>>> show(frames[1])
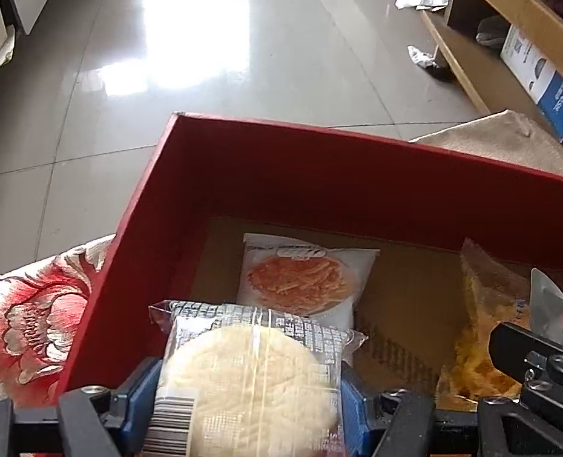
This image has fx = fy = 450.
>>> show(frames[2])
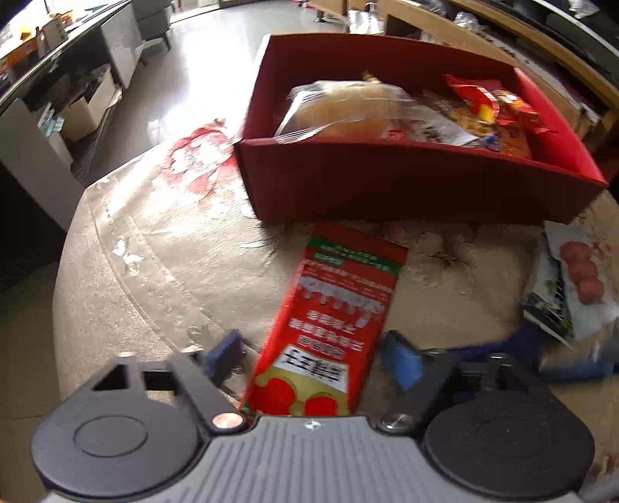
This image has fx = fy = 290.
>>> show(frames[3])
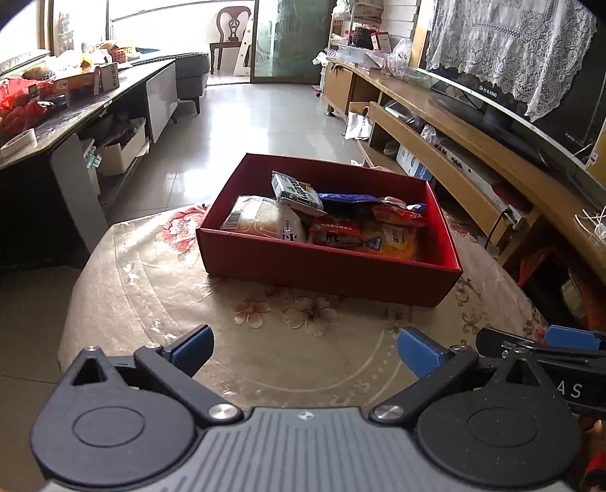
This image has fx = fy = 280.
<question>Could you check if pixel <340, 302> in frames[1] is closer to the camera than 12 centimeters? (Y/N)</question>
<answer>N</answer>
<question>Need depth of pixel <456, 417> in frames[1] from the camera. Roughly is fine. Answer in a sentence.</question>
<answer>Pixel <456, 417> in frames[1] sits about 9 centimeters away.</answer>
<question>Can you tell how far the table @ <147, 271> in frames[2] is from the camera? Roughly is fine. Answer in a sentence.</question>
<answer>I'd estimate 17 centimeters.</answer>
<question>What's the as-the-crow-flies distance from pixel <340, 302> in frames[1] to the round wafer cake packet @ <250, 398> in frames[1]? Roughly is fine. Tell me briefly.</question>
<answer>~9 centimeters</answer>
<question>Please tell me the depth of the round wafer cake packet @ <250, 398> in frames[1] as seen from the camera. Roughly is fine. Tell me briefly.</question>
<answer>Around 12 centimeters.</answer>
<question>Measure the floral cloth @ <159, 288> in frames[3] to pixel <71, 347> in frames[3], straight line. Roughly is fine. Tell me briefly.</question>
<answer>Approximately 13 centimeters.</answer>
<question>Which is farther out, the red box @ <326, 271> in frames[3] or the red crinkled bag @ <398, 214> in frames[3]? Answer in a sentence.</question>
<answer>It's the red crinkled bag.</answer>
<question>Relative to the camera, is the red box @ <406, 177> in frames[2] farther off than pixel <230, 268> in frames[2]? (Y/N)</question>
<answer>N</answer>
